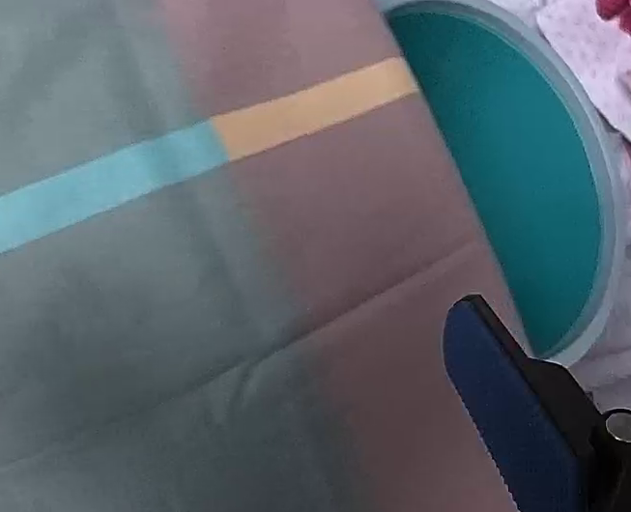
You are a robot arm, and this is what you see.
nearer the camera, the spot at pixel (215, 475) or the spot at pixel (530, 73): the spot at pixel (215, 475)
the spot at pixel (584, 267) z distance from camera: 375 millimetres
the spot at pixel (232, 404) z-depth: 167 millimetres
